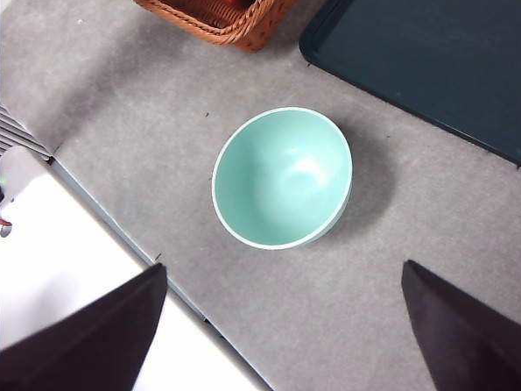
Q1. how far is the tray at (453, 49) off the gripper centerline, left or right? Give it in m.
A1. 0.151 m right

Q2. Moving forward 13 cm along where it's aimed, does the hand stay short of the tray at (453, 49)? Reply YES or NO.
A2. YES

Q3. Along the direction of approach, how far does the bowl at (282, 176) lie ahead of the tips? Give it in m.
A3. 0.241 m

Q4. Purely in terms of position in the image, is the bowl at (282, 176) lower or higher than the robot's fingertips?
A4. higher

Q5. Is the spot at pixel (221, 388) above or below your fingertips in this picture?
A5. below

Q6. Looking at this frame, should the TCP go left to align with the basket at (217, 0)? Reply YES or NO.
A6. YES

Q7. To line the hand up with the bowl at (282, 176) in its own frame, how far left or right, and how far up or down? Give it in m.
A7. 0.002 m left / 0.059 m down

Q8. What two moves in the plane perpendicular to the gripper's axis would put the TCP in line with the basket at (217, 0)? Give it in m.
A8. 0.081 m left / 0.100 m up

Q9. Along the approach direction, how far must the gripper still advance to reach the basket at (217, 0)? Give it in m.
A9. 0.420 m

